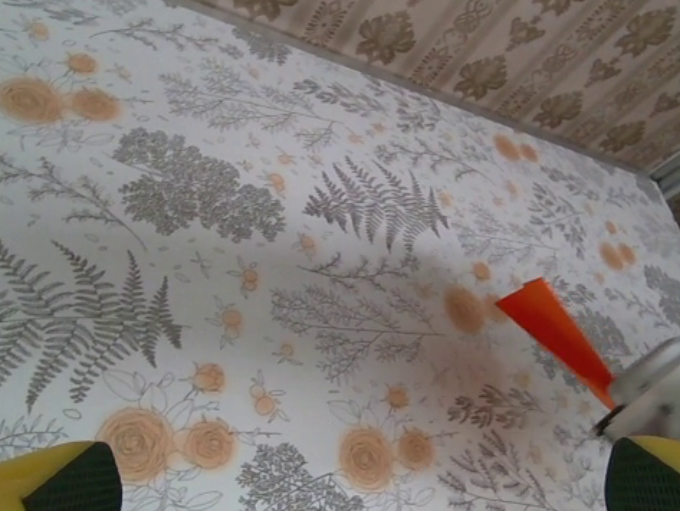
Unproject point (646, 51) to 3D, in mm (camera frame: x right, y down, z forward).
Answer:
(374, -250, 673)

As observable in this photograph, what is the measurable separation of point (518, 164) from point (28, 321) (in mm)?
541

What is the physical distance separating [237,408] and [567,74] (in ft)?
1.914

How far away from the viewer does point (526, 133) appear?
0.715 m

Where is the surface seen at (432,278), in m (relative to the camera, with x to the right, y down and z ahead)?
(0.080, 0.020, 0.488)

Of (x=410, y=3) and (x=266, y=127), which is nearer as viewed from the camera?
(x=266, y=127)

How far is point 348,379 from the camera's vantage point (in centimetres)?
39.3

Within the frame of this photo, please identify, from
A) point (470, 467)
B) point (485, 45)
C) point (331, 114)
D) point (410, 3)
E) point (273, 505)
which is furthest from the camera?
point (485, 45)

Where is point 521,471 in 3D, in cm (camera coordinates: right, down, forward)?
(14.0, 16.7, 42.8)

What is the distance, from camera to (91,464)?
86 millimetres

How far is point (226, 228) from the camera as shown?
0.406m

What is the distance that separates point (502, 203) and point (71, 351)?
45.1 cm

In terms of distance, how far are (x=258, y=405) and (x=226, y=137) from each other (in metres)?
0.217

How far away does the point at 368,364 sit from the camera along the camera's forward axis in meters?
0.408

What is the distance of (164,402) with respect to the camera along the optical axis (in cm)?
32.3

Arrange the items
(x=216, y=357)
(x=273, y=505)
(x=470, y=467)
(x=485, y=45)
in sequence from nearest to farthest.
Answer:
(x=273, y=505), (x=216, y=357), (x=470, y=467), (x=485, y=45)

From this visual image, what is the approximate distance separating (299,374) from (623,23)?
1.822 ft

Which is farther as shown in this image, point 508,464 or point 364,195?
point 364,195

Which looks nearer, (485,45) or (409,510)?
(409,510)

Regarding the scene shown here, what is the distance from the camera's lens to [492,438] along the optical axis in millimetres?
431

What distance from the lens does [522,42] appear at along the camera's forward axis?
2.091ft

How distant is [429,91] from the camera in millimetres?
655

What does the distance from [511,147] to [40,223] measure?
0.526 metres
